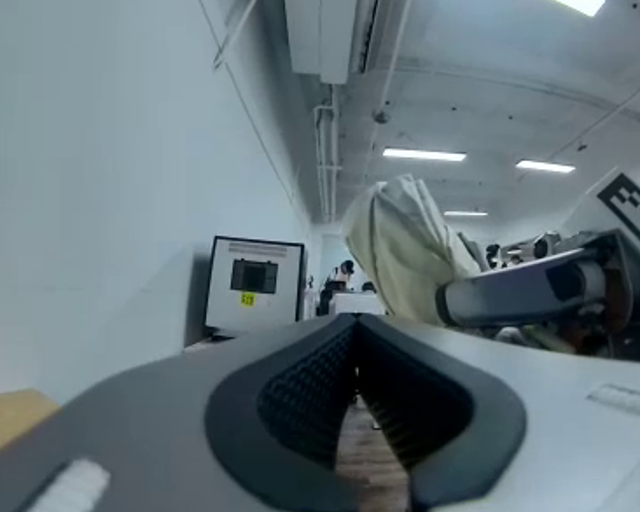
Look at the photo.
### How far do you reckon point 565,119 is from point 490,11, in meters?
About 2.60 meters apart.

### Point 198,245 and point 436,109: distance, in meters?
Approximately 3.64 meters.

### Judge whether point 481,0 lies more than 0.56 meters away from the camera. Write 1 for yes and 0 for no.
1

